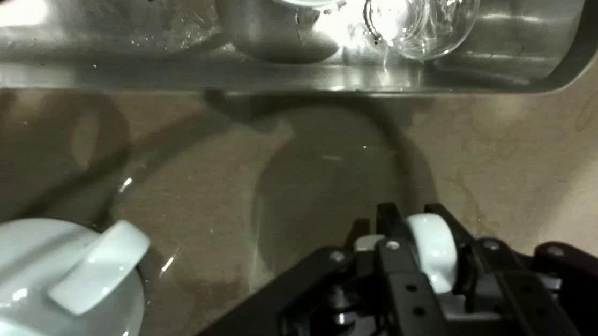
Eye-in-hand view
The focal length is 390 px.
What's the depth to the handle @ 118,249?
~0.128m
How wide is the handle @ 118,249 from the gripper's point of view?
~0.013m
